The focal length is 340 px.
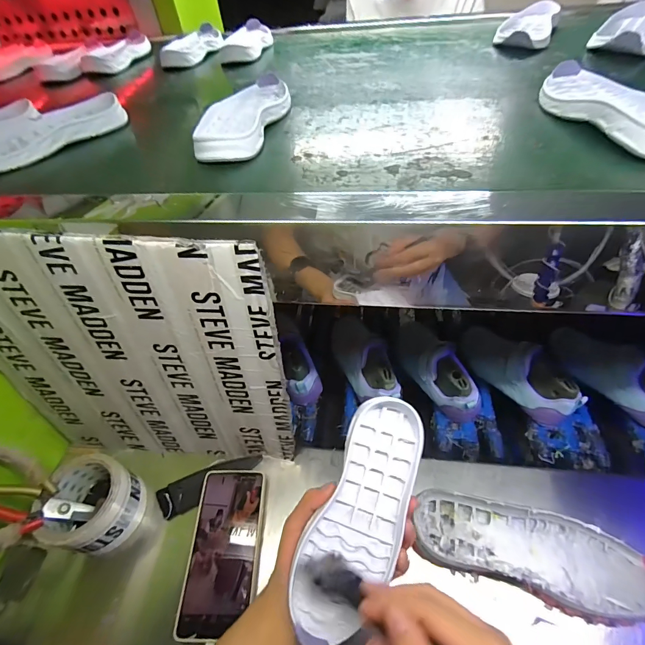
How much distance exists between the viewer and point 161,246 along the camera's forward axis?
0.273 meters

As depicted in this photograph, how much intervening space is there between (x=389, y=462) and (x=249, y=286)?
20.0cm

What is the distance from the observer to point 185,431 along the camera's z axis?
1.505ft

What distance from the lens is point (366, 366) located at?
537 mm

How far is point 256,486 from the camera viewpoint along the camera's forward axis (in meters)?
0.442

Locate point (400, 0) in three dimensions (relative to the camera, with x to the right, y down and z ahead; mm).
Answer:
(243, -1007, 1078)

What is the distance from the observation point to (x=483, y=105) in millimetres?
392

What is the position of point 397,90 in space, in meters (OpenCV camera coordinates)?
(0.097, -0.302, 0.449)

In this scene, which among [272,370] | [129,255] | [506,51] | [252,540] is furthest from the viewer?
[506,51]

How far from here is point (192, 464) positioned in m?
0.490

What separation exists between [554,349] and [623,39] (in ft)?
1.430

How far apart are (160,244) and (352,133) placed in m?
0.233

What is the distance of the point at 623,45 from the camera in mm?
457

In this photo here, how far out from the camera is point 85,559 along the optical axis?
0.553 meters

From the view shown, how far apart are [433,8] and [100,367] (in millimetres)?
1415

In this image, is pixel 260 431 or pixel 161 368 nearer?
pixel 161 368

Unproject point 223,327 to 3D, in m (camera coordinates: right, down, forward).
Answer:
(-0.093, 0.005, 0.322)

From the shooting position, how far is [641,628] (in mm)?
347

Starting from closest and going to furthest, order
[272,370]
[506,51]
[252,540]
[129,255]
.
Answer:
[129,255] < [272,370] < [252,540] < [506,51]

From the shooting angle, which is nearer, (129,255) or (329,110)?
(129,255)

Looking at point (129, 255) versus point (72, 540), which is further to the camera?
point (72, 540)

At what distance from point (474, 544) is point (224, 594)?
0.919 feet

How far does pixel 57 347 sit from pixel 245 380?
0.673 feet
